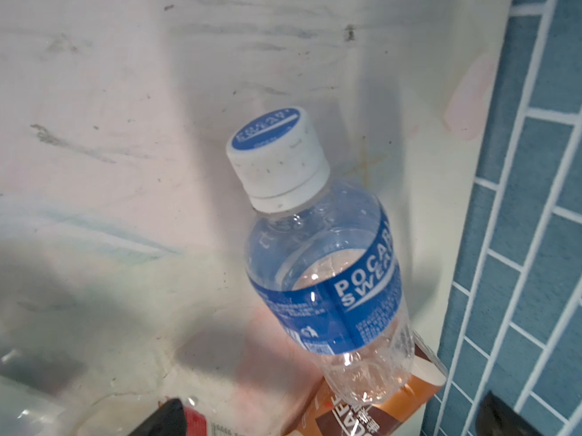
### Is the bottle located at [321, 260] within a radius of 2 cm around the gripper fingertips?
nope

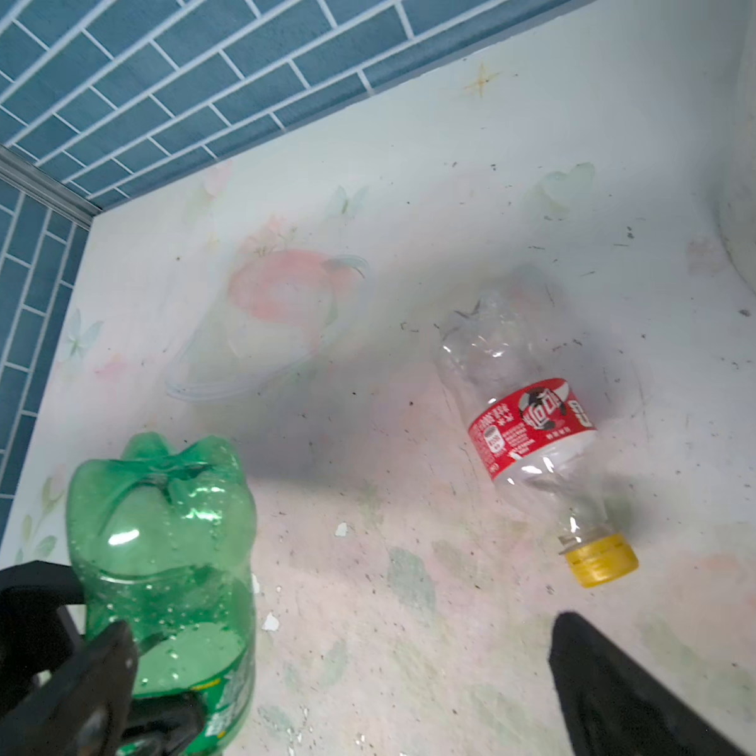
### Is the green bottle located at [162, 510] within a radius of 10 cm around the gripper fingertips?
yep

